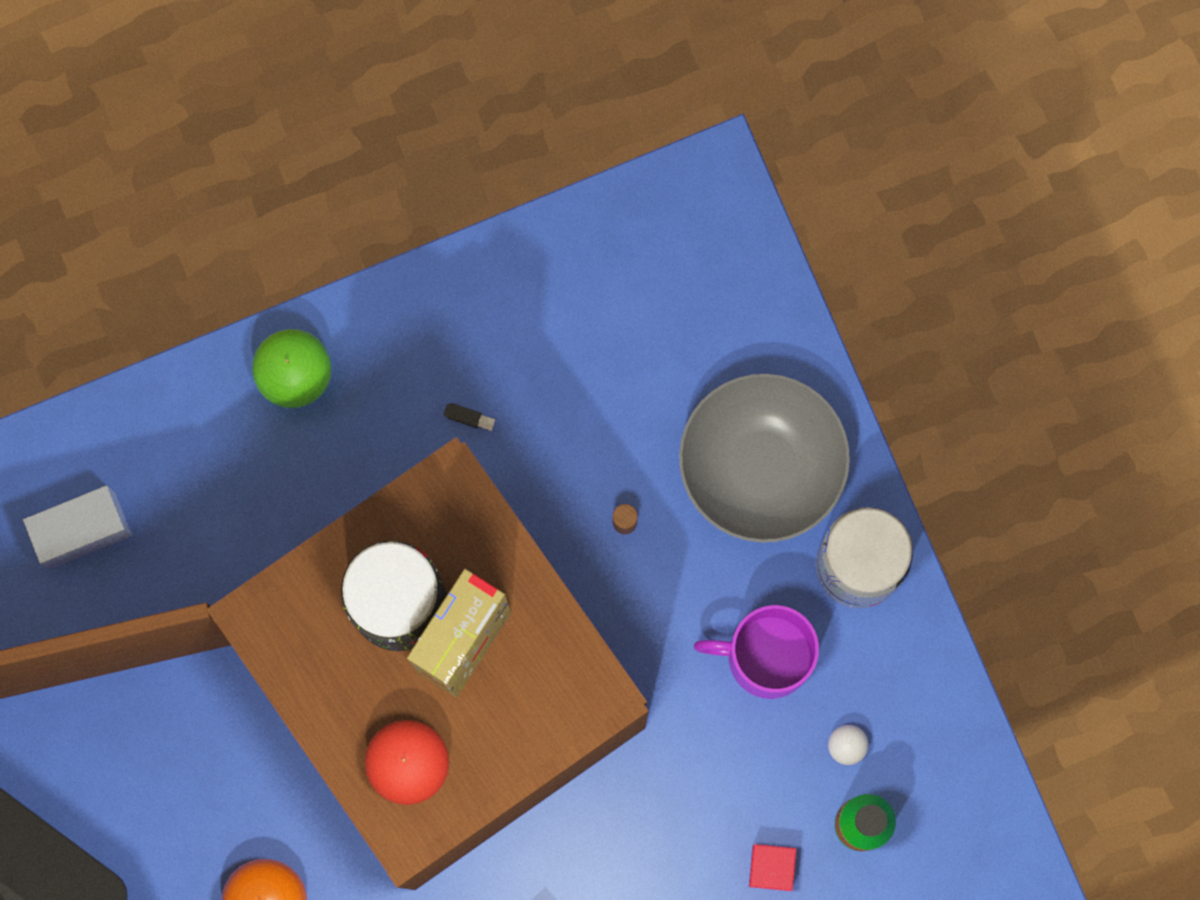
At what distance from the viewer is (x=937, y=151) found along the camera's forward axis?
4.245 metres

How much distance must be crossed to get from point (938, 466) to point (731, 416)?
96.5 centimetres

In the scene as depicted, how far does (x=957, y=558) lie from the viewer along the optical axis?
13.674ft

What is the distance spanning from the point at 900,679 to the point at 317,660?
626 mm

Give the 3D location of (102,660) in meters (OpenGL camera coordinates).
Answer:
(-0.479, -0.203, -3.118)

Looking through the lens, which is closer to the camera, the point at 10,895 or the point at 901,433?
the point at 10,895

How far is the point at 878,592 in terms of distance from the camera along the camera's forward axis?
313.8cm

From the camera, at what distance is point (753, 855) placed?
3.181 m

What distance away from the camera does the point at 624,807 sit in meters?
3.228

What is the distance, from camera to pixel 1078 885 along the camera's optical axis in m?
3.216

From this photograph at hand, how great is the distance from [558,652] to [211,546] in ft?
1.547

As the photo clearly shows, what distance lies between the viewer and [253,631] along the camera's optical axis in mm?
2973

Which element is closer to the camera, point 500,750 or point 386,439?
point 500,750

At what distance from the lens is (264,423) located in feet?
10.779

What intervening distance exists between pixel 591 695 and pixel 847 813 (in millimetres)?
324

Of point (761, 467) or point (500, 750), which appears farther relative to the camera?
point (761, 467)

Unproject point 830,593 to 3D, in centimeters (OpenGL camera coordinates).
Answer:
(23.0, -14.3, -323.0)
